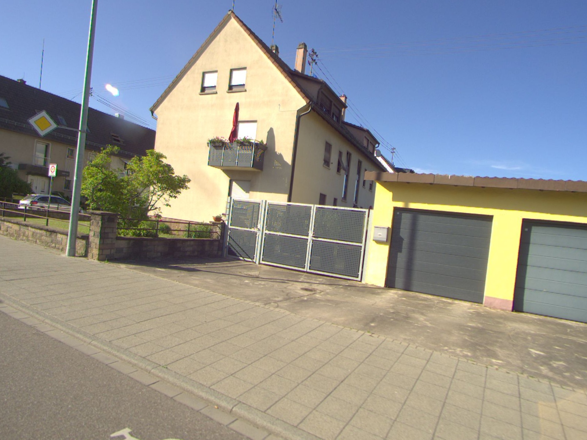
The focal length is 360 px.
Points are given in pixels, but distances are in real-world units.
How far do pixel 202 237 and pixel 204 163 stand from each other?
731 centimetres

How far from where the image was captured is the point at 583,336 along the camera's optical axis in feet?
22.4

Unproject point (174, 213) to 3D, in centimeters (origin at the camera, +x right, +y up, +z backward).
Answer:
(-636, 35, -1920)

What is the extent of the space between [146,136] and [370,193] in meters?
29.1

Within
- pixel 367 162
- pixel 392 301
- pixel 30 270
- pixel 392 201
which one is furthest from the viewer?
pixel 367 162

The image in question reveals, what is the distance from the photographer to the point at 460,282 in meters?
9.20

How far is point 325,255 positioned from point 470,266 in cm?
382

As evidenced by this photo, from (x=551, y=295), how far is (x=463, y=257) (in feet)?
6.46

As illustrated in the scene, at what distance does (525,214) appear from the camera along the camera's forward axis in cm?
857

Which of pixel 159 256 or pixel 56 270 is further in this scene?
pixel 159 256

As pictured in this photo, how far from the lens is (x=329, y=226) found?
35.0ft

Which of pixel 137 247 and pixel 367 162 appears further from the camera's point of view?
pixel 367 162

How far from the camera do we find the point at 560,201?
830 centimetres

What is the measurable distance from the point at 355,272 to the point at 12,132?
31.1 meters

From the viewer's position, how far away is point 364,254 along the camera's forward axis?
1097 centimetres

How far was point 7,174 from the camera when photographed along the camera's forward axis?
26054 millimetres

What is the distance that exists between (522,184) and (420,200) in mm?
2252

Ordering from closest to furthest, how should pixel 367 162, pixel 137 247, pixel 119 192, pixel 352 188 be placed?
1. pixel 137 247
2. pixel 119 192
3. pixel 352 188
4. pixel 367 162

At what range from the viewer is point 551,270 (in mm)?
8420

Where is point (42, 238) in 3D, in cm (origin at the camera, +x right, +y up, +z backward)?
(-671, -46, -951)

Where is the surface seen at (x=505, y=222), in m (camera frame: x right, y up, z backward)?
(5.02, -0.06, -8.72)

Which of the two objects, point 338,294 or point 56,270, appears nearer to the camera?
point 56,270

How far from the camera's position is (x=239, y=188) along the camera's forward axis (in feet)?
57.8
